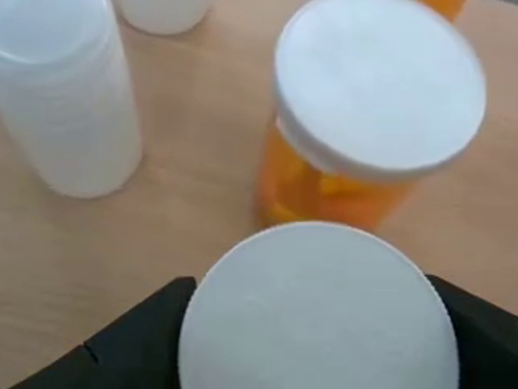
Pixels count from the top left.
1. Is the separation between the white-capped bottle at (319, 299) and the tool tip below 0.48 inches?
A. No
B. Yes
A
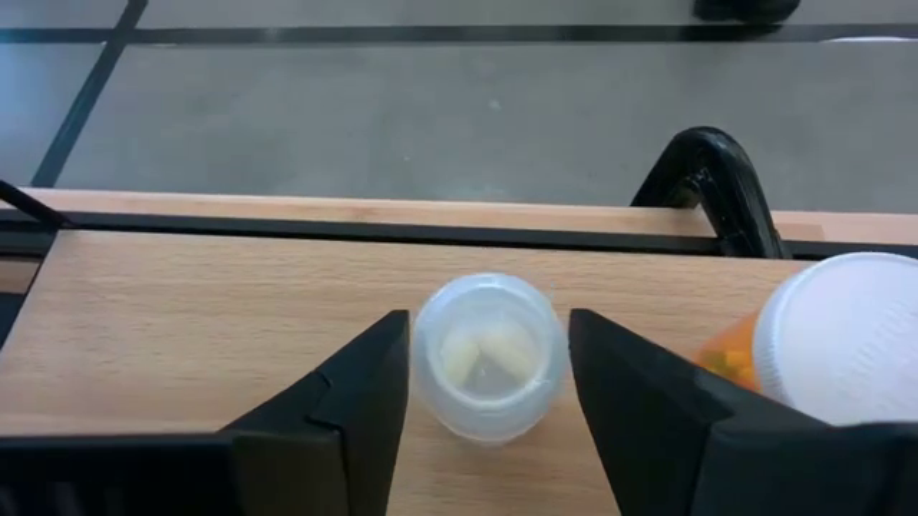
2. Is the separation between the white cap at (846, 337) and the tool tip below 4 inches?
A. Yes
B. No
A
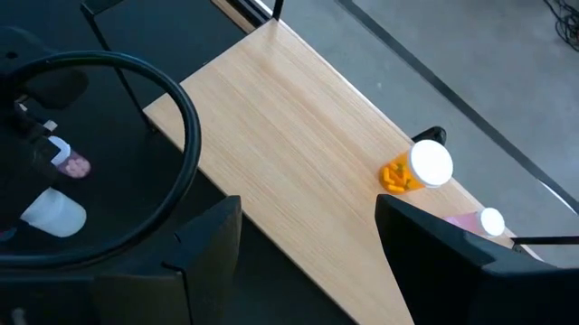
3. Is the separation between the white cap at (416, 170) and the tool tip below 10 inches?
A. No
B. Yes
B
